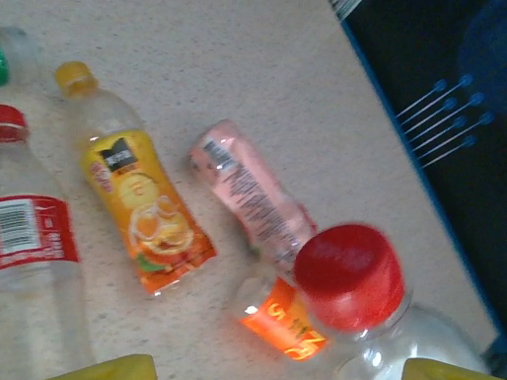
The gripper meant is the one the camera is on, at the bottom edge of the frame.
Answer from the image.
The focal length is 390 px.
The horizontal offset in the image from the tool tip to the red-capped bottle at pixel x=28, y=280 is 15 cm left.
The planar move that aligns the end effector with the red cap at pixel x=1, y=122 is 20 cm left and 2 cm up.
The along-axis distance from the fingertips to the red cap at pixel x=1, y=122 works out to 21 cm.
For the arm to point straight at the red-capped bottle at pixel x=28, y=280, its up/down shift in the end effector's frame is 5 cm down.
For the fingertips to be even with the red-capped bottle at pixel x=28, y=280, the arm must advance 12 cm.
